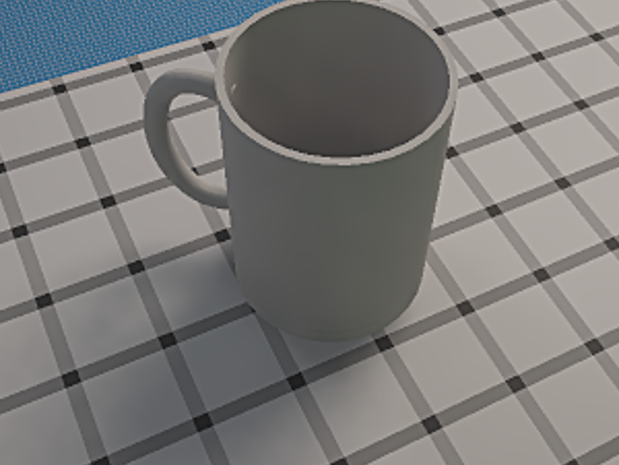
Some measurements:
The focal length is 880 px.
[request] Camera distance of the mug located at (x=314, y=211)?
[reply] Approximately 305 millimetres.
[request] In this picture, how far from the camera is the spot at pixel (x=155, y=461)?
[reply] Approximately 346 millimetres.
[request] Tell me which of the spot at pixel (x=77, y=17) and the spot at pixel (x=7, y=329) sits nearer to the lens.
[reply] The spot at pixel (x=7, y=329).
